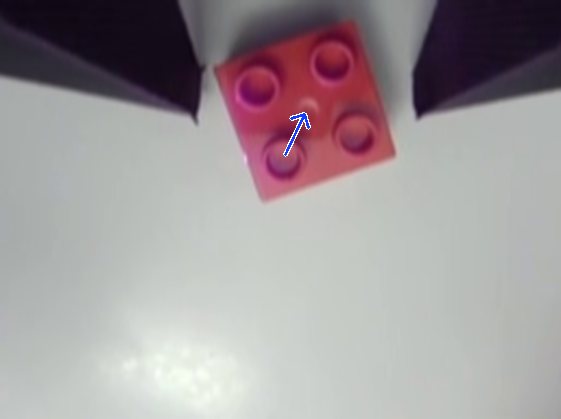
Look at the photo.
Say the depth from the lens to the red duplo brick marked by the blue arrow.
Approximately 10 cm.

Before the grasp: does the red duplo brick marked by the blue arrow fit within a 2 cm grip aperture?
Nope.

